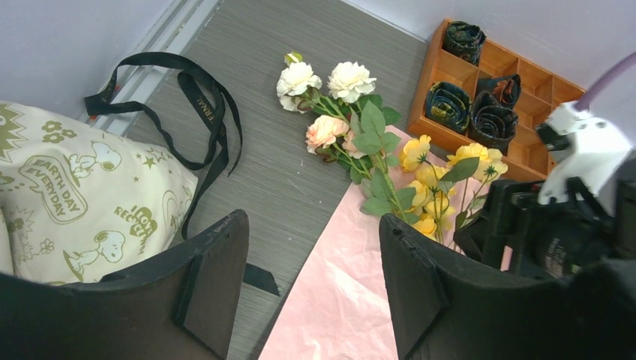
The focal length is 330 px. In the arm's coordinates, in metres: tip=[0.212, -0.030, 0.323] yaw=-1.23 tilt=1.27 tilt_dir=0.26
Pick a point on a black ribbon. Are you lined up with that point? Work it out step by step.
Black ribbon: pixel (259, 277)
Where the gripper would land, going straight down: (253, 282)
Error right in the picture ≈ 0.007 m
Error up in the picture ≈ 0.006 m
Picture right, in the arm's axes = (cos(yaw), sin(yaw)) = (cos(-1.23), sin(-1.23)) = (0.334, -0.942)
Picture up, in the arm's axes = (-sin(yaw), cos(yaw)) = (0.942, 0.334)
Move = error right × picture right + error up × picture up = 0.007 × (0.334, -0.942) + 0.006 × (0.942, 0.334) = (0.008, -0.005) m
New position = tip + move = (0.212, -0.030) + (0.008, -0.005) = (0.220, -0.035) m
Length of the move = √(0.008² + (-0.005)²) = 0.009 m
Lined up (within 0.02 m)? 0.009 < 0.02, so yes
